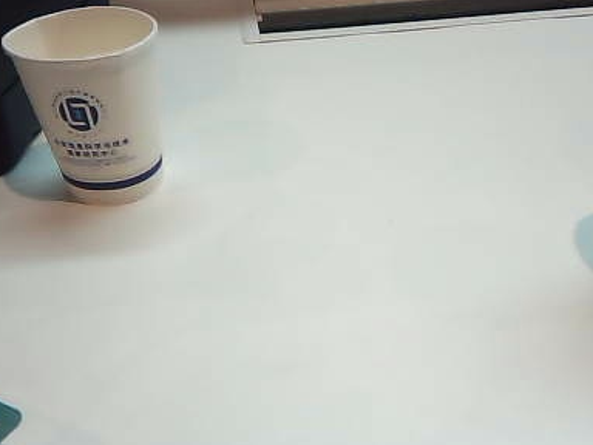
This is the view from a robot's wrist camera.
Between the surface at (496,139) and the surface at (115,79), the distance is 9 inches.
The surface at (457,397) sits 10 inches from the camera.
Comparing the surface at (496,139) with the surface at (564,315), the object at greater depth is the surface at (496,139).
The distance from the surface at (564,315) to the surface at (289,430) is 5 inches.
The distance of the surface at (457,397) from the surface at (516,247) is about 4 inches.
From the camera's viewpoint, the closer of the surface at (289,430) and the surface at (149,217) is the surface at (289,430).
The image puts the surface at (115,79) at a depth of 13 inches.
